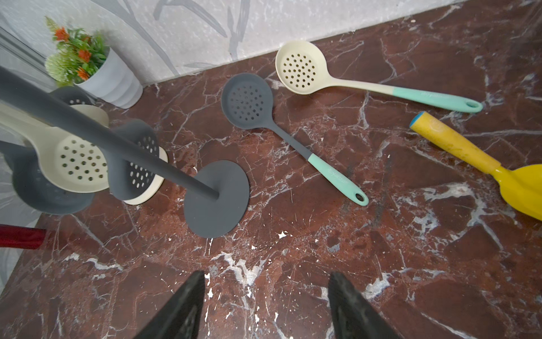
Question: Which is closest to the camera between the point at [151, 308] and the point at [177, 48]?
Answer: point at [151, 308]

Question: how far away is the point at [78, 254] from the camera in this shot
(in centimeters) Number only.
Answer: 42.9

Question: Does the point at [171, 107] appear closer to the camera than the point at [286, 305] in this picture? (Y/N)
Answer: N

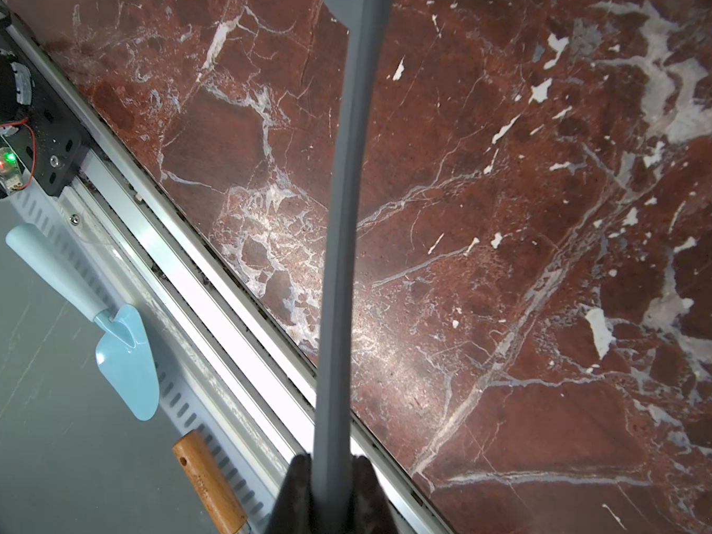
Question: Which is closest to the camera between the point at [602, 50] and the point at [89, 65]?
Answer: point at [602, 50]

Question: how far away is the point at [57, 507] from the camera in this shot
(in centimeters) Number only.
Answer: 35.7

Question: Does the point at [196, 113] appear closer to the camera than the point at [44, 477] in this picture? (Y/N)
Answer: Y

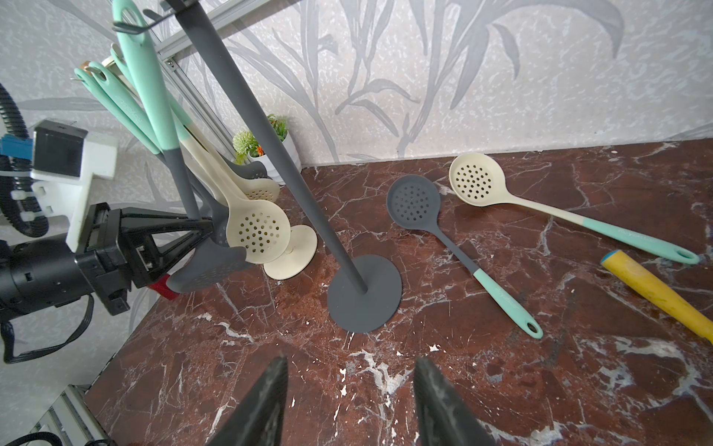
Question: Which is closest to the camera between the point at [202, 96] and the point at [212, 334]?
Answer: point at [212, 334]

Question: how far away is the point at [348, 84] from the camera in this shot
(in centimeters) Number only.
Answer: 58.0

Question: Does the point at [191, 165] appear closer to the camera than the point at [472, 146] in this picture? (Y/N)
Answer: Y

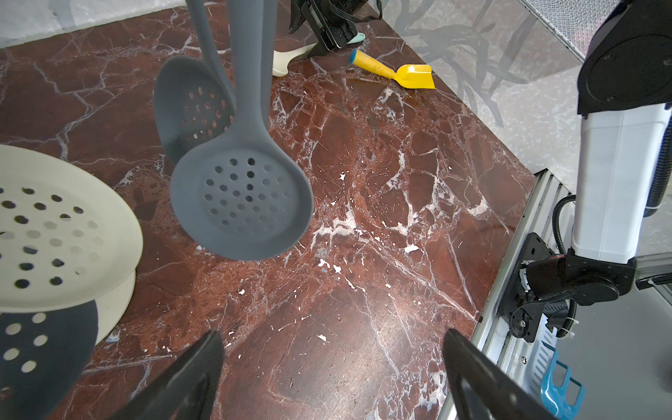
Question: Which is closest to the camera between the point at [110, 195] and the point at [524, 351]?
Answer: point at [110, 195]

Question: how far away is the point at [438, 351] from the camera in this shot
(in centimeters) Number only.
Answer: 34.1

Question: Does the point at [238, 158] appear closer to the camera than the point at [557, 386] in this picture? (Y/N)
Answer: Y

